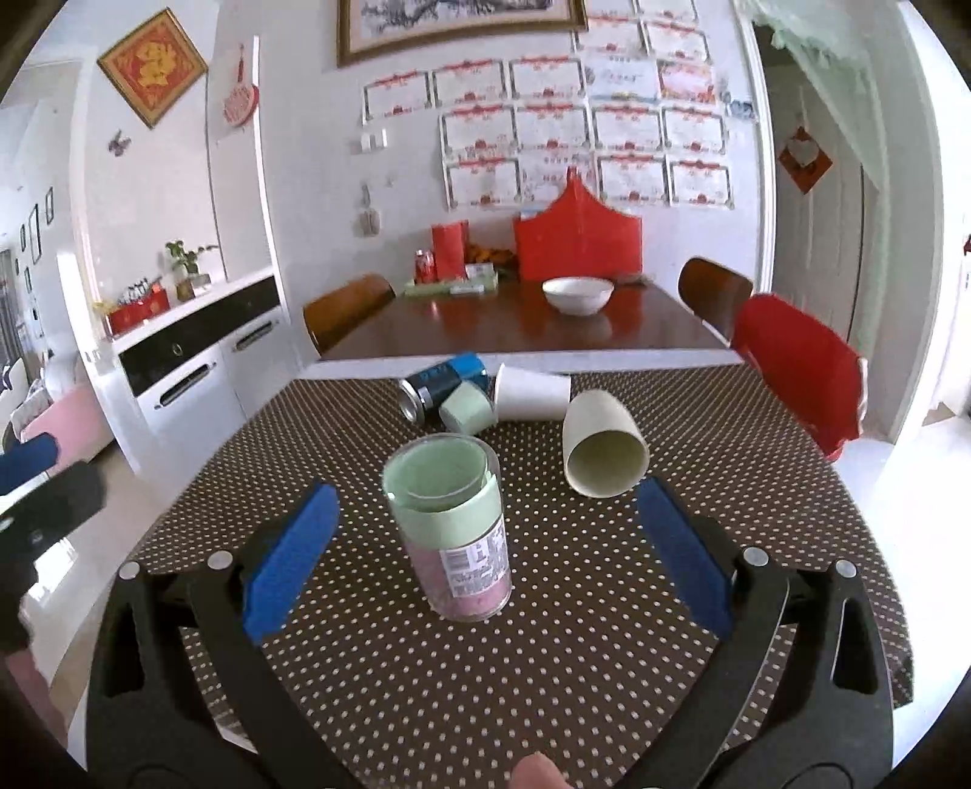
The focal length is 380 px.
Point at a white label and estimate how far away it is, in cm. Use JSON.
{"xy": [473, 568], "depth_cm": 20.9}
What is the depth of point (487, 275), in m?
1.243
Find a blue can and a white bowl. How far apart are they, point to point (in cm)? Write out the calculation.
Blue can: at (429, 387), depth ≈ 47.3 cm
White bowl: at (578, 302), depth ≈ 82.6 cm
Difference across the image ≈ 33.2 cm
Depth difference = 82.6 − 47.3 = 35.3 cm
Total distance = √(difference across the image² + depth difference²) = √(33.2² + 35.3²) = 48.5 cm
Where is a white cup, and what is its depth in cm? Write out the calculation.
Position in the image: (527, 396)
Opposite edges: (494, 392), (570, 392)
Apparent size = 570 − 494 = 76 px
Actual size ≈ 9.2 cm
Depth = focal length × actual size / apparent size = 380 × 9.2 / 76 = 46.0 cm
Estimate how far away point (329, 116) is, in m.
1.173
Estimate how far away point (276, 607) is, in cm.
6.6
